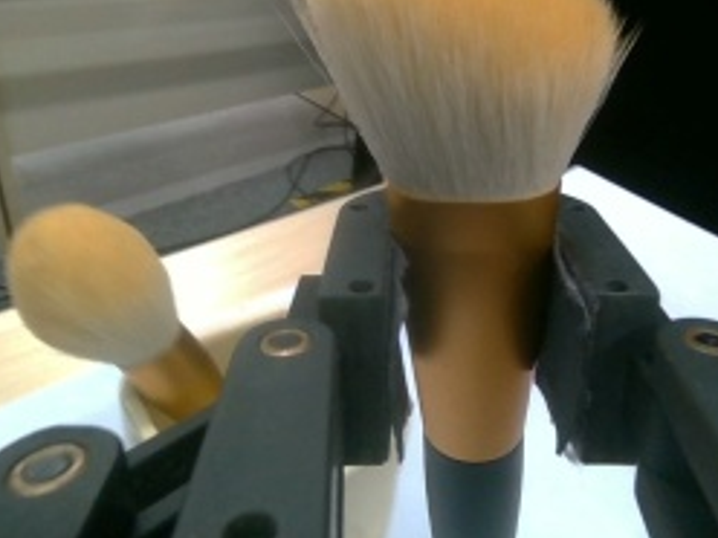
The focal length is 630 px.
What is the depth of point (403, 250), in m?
0.087
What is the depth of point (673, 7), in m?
1.037
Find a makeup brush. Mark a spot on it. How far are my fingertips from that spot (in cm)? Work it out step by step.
Where the fingertips would meet: at (456, 244), depth ≈ 11.4 cm
Makeup brush: at (85, 267), depth ≈ 17.7 cm
Forward = object depth − fingertip depth = 17.7 − 11.4 = 6.3 cm
Right of the fingertips ≈ -10.0 cm
Down from the fingertips ≈ 1.1 cm
Distance = √(forward² + right² + down²) = √(6.3² + (-10.0)² + 1.1²) = 11.9 cm
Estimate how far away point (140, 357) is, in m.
0.195
